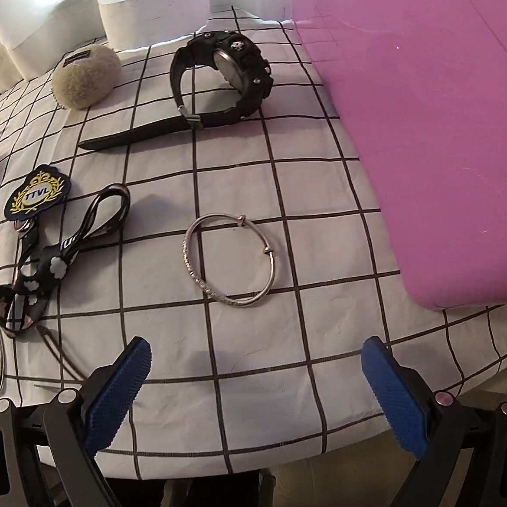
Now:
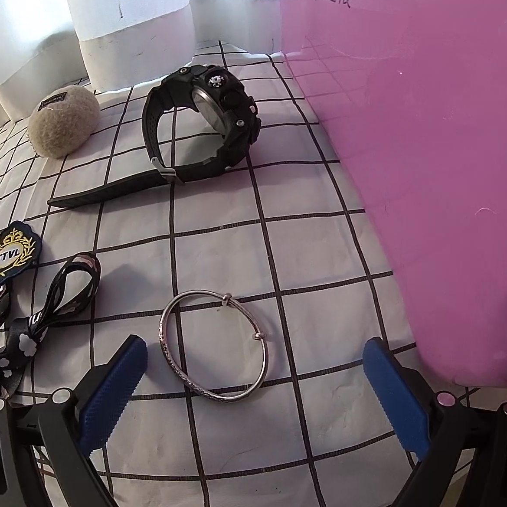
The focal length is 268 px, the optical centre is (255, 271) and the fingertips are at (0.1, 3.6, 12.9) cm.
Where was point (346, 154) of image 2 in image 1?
[346, 112]
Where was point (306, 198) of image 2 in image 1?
[309, 146]
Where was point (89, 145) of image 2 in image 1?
[111, 97]
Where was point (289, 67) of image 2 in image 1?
[298, 34]
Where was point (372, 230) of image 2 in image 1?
[365, 174]
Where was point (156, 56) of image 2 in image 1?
[173, 19]
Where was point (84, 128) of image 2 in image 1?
[108, 82]
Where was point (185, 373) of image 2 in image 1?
[204, 281]
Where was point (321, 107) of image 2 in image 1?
[325, 71]
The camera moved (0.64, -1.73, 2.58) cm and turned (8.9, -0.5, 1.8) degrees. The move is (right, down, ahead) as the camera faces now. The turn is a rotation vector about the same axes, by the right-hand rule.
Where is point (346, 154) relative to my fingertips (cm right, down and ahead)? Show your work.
In image 1: (346, 112)
Lens distortion: too large to triangulate
Depth by eye ≈ 13.7 cm
Right of the camera ≈ 5.3 cm
Down from the camera ≈ -6.8 cm
From the fingertips = (right, down, depth) - fingertips = (5.3, -6.8, 13.7) - (0.1, 3.6, 12.9) = (5.2, -10.4, 0.8) cm
Between the fingers? no
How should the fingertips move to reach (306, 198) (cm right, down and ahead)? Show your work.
In image 1: (309, 146)
Lens distortion: too large to triangulate
Depth by eye ≈ 14.2 cm
Right of the camera ≈ 2.8 cm
Down from the camera ≈ -4.0 cm
From the fingertips = (right, down, depth) - fingertips = (2.8, -4.0, 14.2) - (0.1, 3.6, 12.9) = (2.7, -7.6, 1.3) cm
Between the fingers? no
